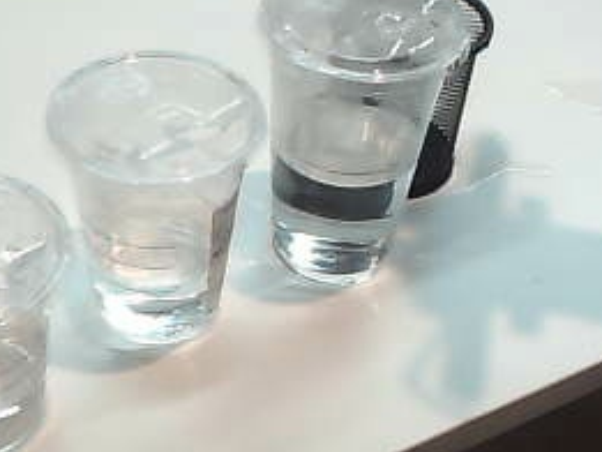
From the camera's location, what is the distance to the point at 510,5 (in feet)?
2.553

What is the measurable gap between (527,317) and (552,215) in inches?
3.27

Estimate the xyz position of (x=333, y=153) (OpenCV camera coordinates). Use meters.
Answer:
(0.015, -0.034, 0.489)

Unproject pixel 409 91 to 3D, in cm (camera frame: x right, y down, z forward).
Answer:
(4.7, -6.0, 46.5)

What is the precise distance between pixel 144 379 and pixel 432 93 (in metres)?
0.191

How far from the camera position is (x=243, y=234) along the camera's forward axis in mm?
580

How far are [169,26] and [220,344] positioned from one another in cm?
29.0

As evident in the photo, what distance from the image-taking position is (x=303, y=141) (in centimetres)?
49.0

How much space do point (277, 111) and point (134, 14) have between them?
0.275 m

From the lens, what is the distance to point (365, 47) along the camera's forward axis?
0.467 meters

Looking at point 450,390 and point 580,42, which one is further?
point 580,42

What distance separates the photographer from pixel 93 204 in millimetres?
446

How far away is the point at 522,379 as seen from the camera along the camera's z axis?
0.524 meters

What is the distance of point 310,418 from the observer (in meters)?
0.495

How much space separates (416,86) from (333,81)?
0.122ft

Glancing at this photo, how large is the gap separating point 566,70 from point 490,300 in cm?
23.1

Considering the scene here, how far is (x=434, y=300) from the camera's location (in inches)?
21.90

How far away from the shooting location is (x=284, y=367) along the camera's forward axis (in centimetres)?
51.4

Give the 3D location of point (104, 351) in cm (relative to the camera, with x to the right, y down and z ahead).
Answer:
(-9.6, 6.2, 51.1)
